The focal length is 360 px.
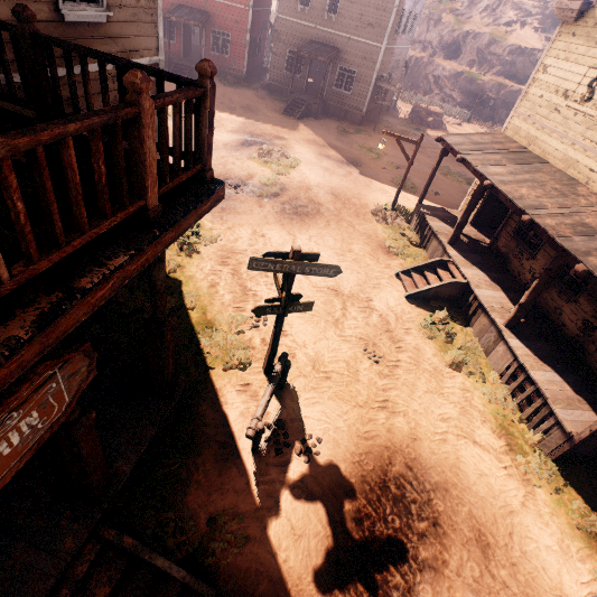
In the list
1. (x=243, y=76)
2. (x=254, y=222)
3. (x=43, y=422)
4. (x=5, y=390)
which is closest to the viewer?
(x=43, y=422)

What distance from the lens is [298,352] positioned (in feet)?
28.8

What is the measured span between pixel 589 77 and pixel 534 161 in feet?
7.86

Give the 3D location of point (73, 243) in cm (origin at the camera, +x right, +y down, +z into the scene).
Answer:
(-148, -36, 234)

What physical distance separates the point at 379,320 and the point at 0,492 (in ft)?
27.9

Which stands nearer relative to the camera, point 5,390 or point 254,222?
point 5,390

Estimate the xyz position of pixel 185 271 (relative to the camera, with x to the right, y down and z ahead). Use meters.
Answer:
(-3.19, -0.77, 10.09)

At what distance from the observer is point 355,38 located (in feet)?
74.8

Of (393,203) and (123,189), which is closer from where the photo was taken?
(123,189)

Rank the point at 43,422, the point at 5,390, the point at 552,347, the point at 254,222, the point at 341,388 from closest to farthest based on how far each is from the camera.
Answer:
the point at 43,422 < the point at 5,390 < the point at 341,388 < the point at 552,347 < the point at 254,222

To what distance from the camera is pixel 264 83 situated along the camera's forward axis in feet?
94.6

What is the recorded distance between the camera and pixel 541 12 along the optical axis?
4109 centimetres

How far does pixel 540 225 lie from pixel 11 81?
9.75 metres

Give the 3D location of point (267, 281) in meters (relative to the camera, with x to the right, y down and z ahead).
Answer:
(-0.93, -0.51, 10.55)

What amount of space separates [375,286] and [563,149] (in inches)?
265

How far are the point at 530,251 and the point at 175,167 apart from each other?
11613mm

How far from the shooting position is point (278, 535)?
5.87m

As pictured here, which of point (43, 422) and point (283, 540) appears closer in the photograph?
point (43, 422)

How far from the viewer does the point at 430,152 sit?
24588 mm

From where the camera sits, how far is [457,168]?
76.2ft

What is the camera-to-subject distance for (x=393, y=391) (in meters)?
8.52

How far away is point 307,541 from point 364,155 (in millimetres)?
20204

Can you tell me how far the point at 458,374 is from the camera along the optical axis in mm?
9349
